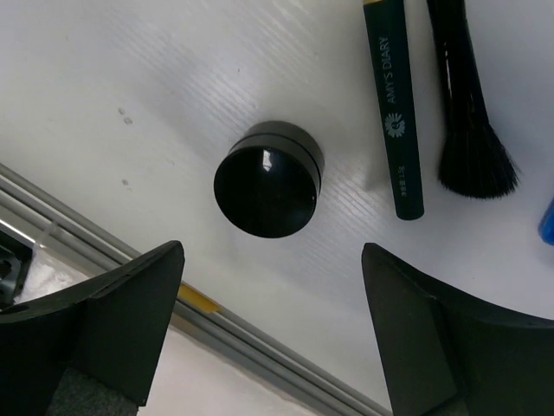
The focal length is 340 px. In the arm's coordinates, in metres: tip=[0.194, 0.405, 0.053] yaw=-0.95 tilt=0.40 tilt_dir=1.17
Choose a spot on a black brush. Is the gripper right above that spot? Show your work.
Black brush: at (476, 169)
Where the gripper would land: (274, 241)
Error right in the image ≈ 0.082 m
Error up in the image ≈ 0.034 m
Image right, in the arm's axes = (cos(yaw), sin(yaw)) = (cos(-0.95), sin(-0.95)) = (0.582, -0.813)
Image up, in the arm's axes = (-sin(yaw), cos(yaw)) = (0.813, 0.582)
Move = error right * image right + error up * image up = 0.082 * (0.582, -0.813) + 0.034 * (0.813, 0.582) = (0.075, -0.047) m
Target = tip + move = (0.194, 0.405) + (0.075, -0.047) = (0.269, 0.358) m
Length of the move = sqrt(0.075^2 + (-0.047)^2) = 0.089 m
Lined up (within 0.02 m)? 0.089 >= 0.02, so no
